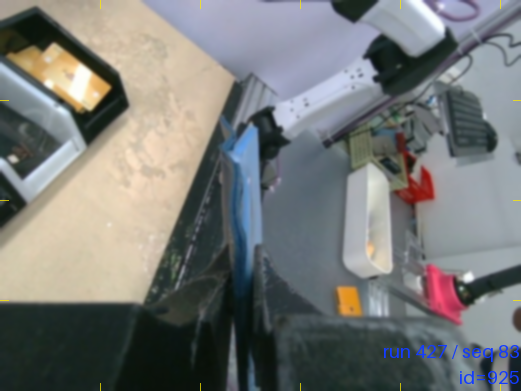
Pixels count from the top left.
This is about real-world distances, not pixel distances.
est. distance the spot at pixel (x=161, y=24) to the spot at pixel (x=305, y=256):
64.5 cm
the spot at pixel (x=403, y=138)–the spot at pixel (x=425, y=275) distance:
47.9 cm
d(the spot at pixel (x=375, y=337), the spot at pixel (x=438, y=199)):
345.1 cm
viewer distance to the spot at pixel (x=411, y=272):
101.5 cm
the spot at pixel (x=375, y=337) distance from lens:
3.1 cm
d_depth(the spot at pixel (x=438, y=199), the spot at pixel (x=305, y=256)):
231.5 cm
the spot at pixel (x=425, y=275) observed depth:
101.4 cm
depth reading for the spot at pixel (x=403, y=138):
113.5 cm
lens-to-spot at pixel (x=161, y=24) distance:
74.8 cm
